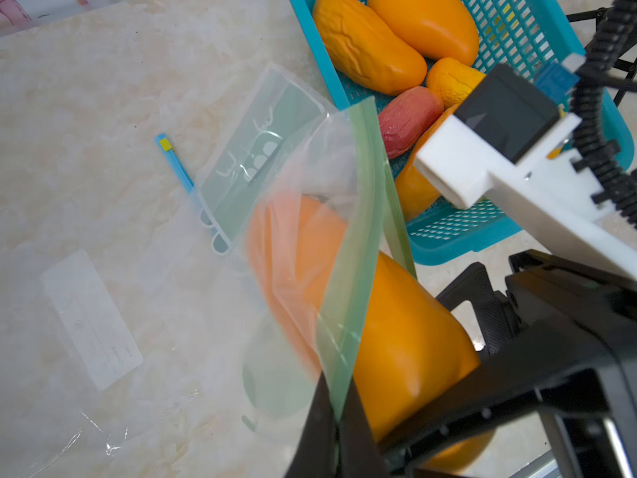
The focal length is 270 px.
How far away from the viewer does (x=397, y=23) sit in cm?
30.1

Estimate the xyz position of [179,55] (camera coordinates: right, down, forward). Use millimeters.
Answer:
(-176, -220, 351)

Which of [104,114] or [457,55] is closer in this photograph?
[457,55]

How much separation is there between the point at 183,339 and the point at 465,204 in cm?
31.4

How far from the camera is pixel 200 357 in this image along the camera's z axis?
1.004ft

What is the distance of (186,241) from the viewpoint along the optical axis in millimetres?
322

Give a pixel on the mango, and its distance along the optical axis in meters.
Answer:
(406, 343), 0.092 meters

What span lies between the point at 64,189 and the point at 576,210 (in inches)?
17.82

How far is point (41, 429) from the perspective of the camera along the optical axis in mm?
297

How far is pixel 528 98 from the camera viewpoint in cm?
8.5

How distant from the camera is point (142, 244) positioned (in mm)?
321

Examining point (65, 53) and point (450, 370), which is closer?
point (450, 370)

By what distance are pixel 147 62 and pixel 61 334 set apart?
0.31 metres

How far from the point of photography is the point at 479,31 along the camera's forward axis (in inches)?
12.69

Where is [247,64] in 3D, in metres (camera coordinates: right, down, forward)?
(-0.091, -0.212, 0.352)

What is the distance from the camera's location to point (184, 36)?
355mm

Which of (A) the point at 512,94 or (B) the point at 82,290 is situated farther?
(B) the point at 82,290

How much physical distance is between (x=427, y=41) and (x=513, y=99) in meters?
0.28

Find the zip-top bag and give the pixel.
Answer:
(356, 231)
